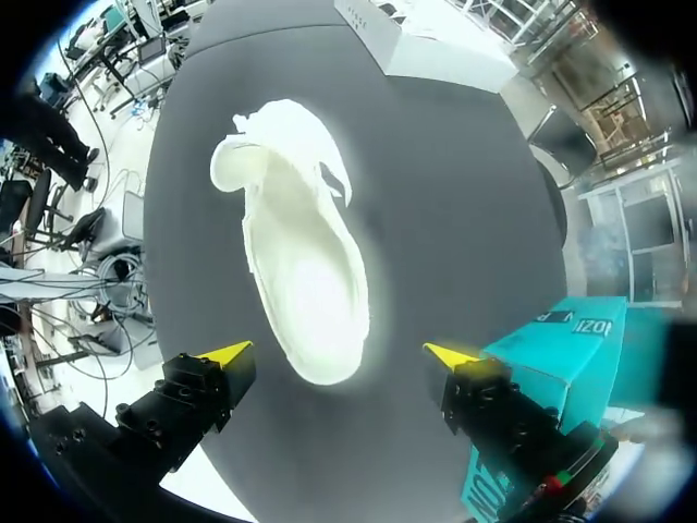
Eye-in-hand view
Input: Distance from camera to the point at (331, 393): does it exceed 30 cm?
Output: No.
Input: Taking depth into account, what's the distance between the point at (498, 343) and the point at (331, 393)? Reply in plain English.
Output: The distance separating the point at (498, 343) and the point at (331, 393) is roughly 23.7 cm.
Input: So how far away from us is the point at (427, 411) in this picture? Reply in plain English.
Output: Looking through the camera, the point at (427, 411) is about 24.8 cm away.
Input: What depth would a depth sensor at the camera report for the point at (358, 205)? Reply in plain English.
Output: From the viewpoint of this photo, the point at (358, 205) is 26.0 cm away.
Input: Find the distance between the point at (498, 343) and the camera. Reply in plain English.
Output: The point at (498, 343) appears at a camera distance of 25.5 cm.
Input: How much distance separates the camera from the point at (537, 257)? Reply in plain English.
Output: The point at (537, 257) lies at roughly 28.8 cm from the camera.
